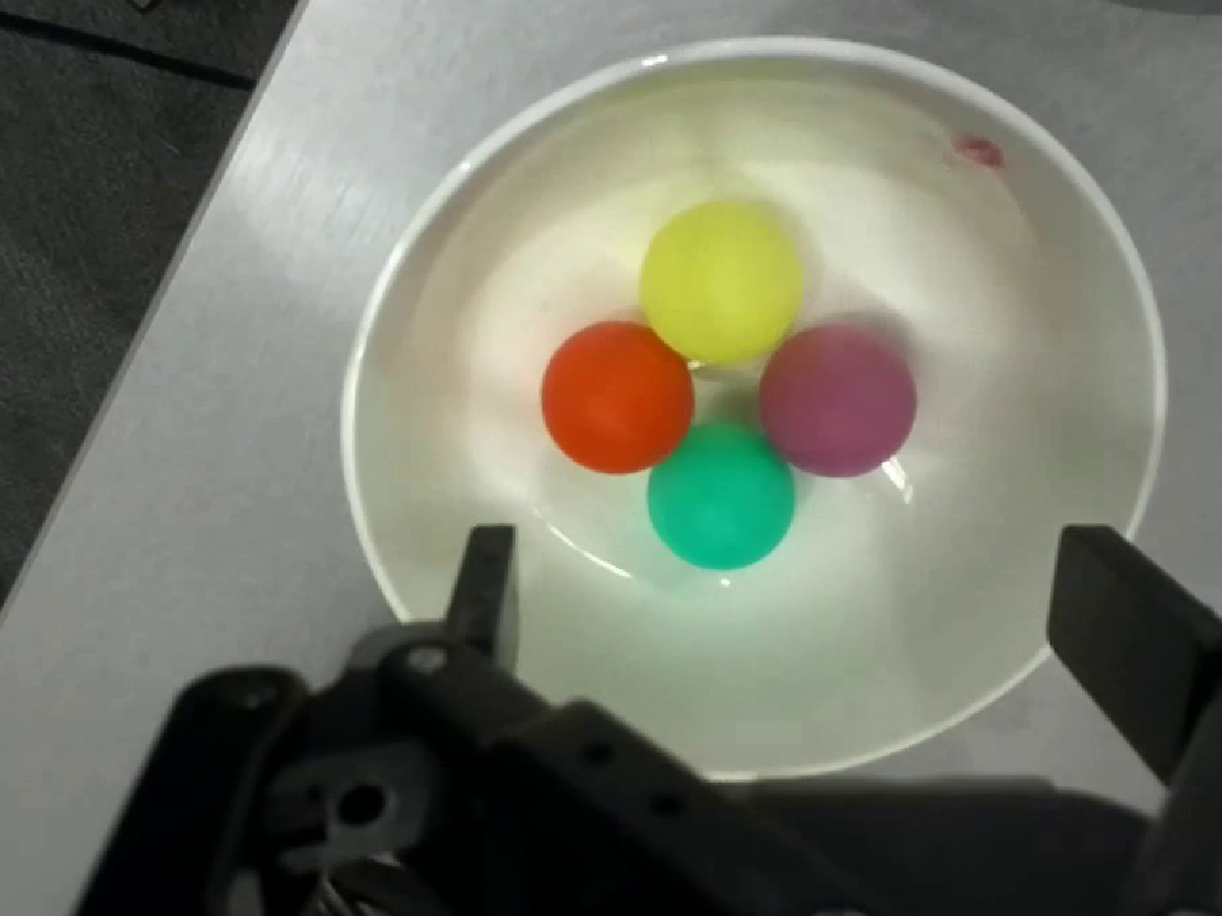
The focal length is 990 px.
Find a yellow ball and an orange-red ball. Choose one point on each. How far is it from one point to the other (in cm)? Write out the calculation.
Yellow ball: pixel (721, 283), depth ≈ 23.2 cm
Orange-red ball: pixel (618, 399), depth ≈ 24.5 cm
Offset across the image ≈ 3.5 cm
Depth offset = 24.5 − 23.2 = 1.3 cm
Distance = √(offset across the image² + depth offset²) = √(3.5² + 1.3²) = 3.7 cm
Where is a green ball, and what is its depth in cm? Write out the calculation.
Location: (721, 497)
Edge pixels: (671, 550), (771, 449)
Apparent size = √((771 − 671)² + (550 − 449)²) = 142 px
Real size ≈ 3.7 cm
Distance = focal length × real size / apparent size = 990 × 3.7 / 142 = 25.8 cm
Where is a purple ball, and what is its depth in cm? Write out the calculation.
Location: (836, 399)
Edge pixels: (759, 399), (917, 399)
Apparent size = 917 − 759 = 158 px
Real size ≈ 3.9 cm
Distance = focal length × real size / apparent size = 990 × 3.9 / 158 = 24.4 cm
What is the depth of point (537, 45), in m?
0.252
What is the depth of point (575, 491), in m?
0.281
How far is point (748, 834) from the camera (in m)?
0.080
